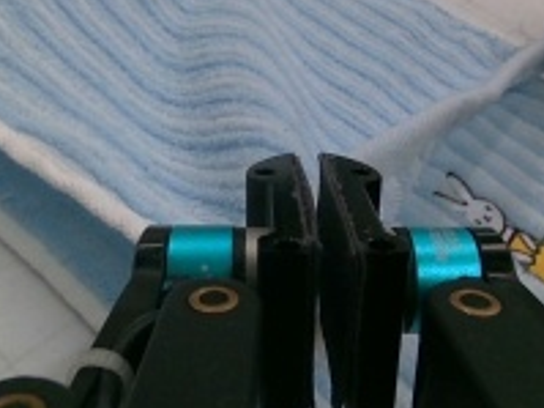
Q: Locate the towel and estimate the distance from the camera (cm). If something is missing from the image, reply "null".
A: (189,26), 24.3cm
Q: So how far away from us is the surface at (441,143) in this picture in cm?
A: It's roughly 24.3cm from the lens.
Q: What's the z-distance of the surface at (113,266) from the camera in cm?
A: Somewhere near 15.1cm.
